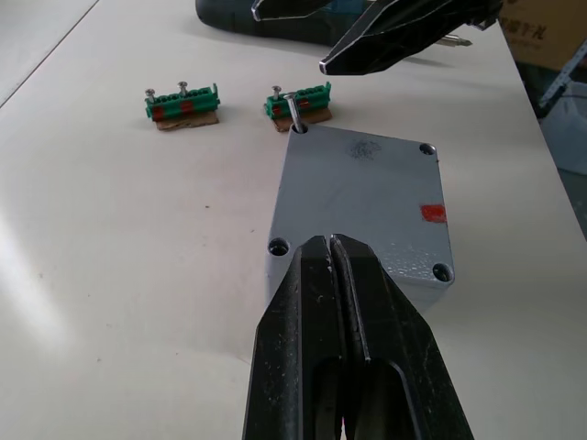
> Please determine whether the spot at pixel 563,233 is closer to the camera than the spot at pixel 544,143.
yes
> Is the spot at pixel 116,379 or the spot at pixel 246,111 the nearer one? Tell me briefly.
That's the spot at pixel 116,379.
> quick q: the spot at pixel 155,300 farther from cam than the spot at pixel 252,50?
no
